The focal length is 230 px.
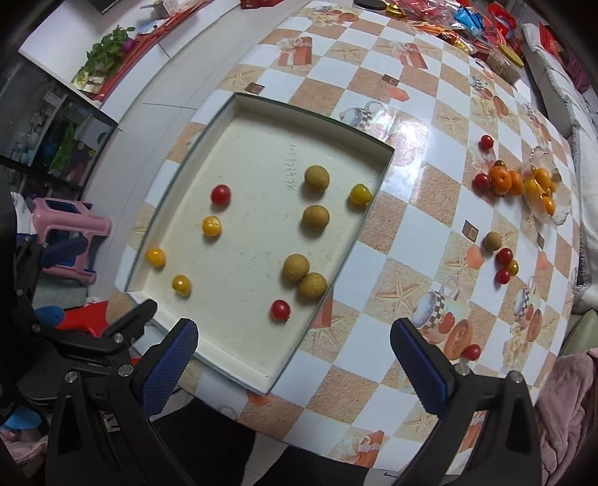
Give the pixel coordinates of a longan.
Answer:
(492, 240)

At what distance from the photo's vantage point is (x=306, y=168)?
24.7 cm

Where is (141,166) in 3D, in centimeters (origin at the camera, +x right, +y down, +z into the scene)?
(-78.3, -45.8, 93.4)

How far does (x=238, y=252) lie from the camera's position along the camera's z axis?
24.8cm

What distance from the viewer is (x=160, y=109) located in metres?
0.96

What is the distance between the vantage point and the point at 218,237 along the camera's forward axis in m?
0.25

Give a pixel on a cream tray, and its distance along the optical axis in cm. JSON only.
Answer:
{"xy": [239, 368], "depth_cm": 23.0}

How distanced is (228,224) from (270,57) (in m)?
0.29

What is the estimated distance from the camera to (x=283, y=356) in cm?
23.7

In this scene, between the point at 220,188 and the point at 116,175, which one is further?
the point at 116,175

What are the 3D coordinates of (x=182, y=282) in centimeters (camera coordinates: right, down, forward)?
(-12.3, 3.0, 23.5)

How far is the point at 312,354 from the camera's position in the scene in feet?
0.77

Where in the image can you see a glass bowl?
(548,191)

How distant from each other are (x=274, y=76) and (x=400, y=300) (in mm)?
350

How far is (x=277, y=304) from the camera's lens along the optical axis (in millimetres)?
227

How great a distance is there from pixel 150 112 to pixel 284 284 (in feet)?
4.62

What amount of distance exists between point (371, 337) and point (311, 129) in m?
0.25

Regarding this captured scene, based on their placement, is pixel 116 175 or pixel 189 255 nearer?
pixel 189 255

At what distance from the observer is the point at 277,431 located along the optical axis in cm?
22.7

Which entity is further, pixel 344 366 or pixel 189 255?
pixel 189 255
